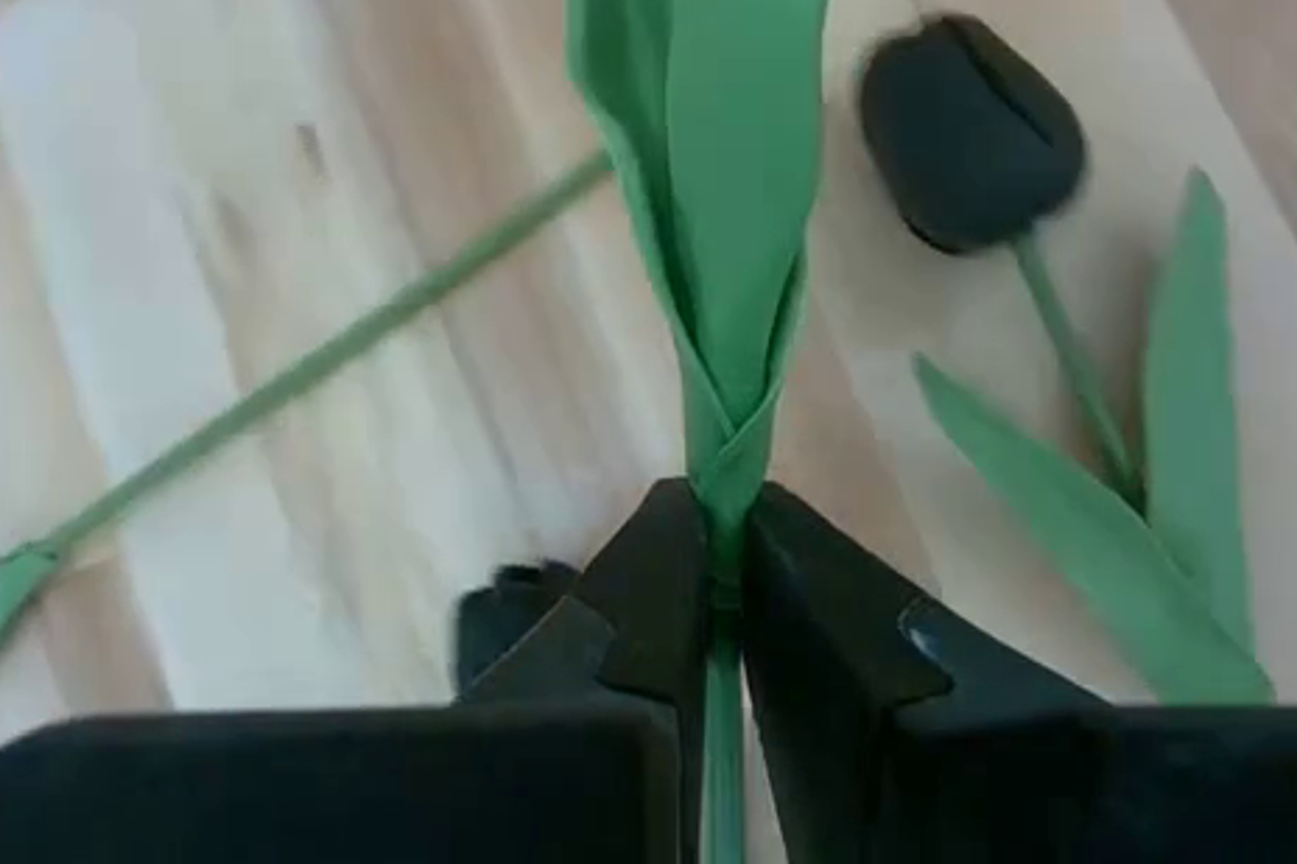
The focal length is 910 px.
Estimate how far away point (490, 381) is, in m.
0.20
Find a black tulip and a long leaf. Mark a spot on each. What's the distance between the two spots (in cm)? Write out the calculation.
Black tulip: pixel (974, 132), depth ≈ 16.0 cm
Long leaf: pixel (1192, 658), depth ≈ 16.2 cm
Difference across the image ≈ 10.3 cm
Depth difference = 16.2 - 16.0 = 0.2 cm
Straight-line distance = sqrt(difference across the image^2 + depth difference^2) = sqrt(10.3^2 + 0.2^2) = 10.3 cm
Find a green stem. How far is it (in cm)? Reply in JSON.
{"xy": [1071, 359], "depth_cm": 17.6}
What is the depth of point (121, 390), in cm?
22.4
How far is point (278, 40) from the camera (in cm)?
22.2
